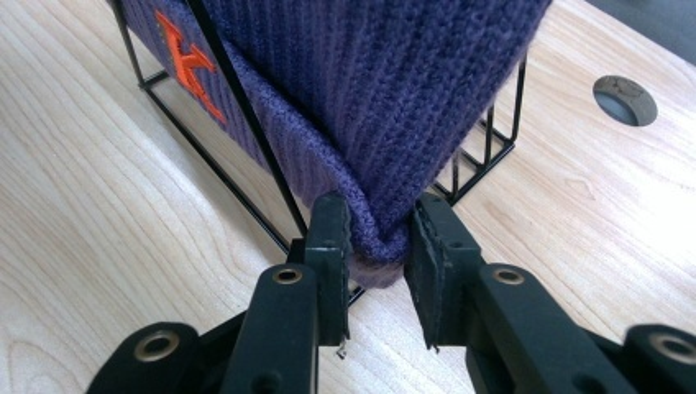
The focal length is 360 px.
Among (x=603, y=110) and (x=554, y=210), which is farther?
(x=603, y=110)

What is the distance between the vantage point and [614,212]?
22.4 cm

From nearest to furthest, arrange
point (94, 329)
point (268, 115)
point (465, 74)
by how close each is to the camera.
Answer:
point (465, 74) → point (268, 115) → point (94, 329)

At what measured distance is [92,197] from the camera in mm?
196

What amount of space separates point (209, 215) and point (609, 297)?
22.9 cm

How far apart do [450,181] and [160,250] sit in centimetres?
17.0

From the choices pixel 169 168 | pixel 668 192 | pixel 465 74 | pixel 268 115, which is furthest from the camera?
pixel 668 192

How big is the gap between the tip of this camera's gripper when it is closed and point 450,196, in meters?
0.115

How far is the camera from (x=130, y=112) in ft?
0.728

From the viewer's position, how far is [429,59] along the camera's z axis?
0.062 metres

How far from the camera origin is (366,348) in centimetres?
17.6

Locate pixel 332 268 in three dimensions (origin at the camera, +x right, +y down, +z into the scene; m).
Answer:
(-0.003, 0.014, 0.072)

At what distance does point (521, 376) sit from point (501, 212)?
183 mm

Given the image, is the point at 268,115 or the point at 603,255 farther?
the point at 603,255

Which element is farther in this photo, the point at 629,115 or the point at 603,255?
the point at 629,115

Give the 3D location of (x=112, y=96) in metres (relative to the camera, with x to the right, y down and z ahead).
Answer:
(-0.150, -0.064, 0.226)

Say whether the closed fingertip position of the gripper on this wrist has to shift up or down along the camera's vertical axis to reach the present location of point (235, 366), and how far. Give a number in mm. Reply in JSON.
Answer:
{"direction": "down", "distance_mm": 16}

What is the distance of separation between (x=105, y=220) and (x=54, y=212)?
0.090 ft

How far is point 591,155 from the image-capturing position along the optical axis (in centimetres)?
24.2

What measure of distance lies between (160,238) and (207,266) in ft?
0.101

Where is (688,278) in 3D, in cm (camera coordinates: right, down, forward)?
(20.1, 4.8, 20.9)

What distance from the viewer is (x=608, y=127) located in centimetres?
25.5

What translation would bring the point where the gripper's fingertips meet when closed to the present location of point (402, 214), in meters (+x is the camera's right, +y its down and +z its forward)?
(0.005, -0.002, -0.026)

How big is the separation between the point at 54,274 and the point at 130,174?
0.204 feet

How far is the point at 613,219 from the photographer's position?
8.72 inches

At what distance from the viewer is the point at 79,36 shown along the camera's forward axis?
245mm

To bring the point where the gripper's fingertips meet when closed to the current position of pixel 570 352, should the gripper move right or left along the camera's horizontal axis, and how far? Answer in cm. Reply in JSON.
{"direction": "right", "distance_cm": 2.1}
